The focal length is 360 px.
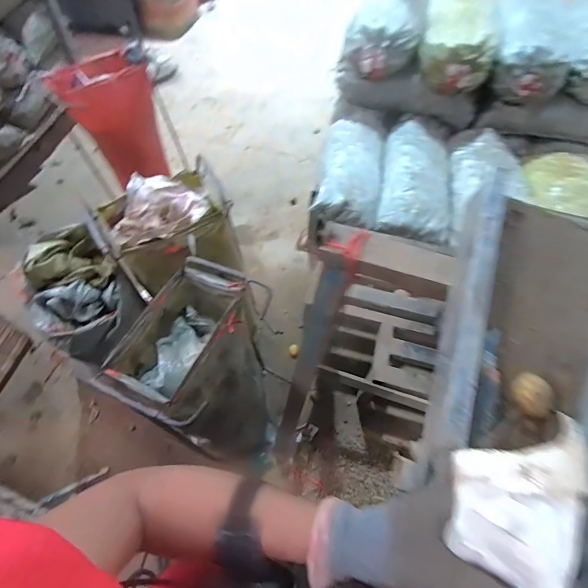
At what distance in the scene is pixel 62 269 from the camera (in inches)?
34.67

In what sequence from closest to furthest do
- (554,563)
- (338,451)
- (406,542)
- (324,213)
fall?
(554,563)
(406,542)
(338,451)
(324,213)

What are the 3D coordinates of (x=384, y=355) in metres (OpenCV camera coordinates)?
(0.288, 0.196, 1.149)

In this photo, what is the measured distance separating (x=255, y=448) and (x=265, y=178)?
4.475 ft

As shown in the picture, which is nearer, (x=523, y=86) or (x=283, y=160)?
(x=523, y=86)

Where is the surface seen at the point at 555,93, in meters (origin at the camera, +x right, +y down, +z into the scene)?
(1.047, -0.805, 1.439)

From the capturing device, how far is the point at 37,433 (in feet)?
4.140

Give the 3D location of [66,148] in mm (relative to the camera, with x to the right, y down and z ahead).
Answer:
(-1199, -767, 1893)

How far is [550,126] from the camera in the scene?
154.5 cm

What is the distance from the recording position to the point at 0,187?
1677 millimetres

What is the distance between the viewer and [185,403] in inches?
28.36

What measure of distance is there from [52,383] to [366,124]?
5.410 feet

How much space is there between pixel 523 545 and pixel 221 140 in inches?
82.84

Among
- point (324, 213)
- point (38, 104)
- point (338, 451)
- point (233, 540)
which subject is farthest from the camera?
point (38, 104)

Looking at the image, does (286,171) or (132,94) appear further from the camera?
(286,171)

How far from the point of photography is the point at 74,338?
0.863m

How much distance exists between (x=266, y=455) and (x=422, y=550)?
1076 millimetres

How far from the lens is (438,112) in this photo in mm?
1603

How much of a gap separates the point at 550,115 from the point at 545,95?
0.360 ft

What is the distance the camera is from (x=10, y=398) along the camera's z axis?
4.196ft

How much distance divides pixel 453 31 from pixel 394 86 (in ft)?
0.917

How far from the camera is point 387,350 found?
45.11 inches

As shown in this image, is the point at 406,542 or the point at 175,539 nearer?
the point at 406,542
